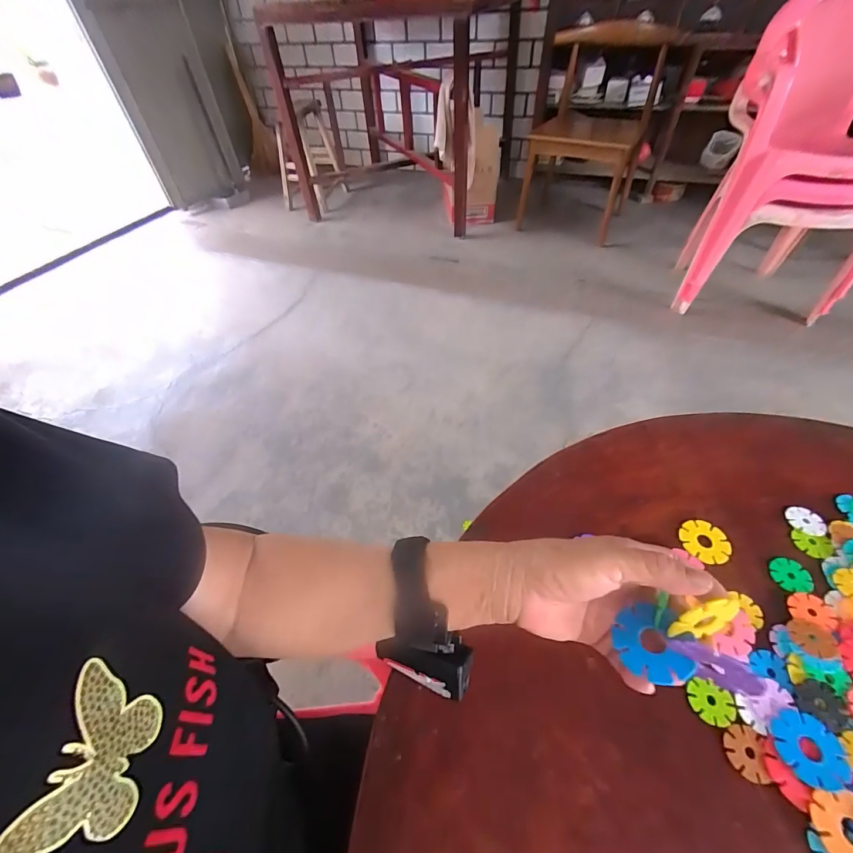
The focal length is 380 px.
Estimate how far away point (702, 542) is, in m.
0.370
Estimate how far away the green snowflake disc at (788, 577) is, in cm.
35.0
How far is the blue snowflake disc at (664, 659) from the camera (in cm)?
22.6
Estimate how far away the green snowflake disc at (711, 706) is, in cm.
29.4
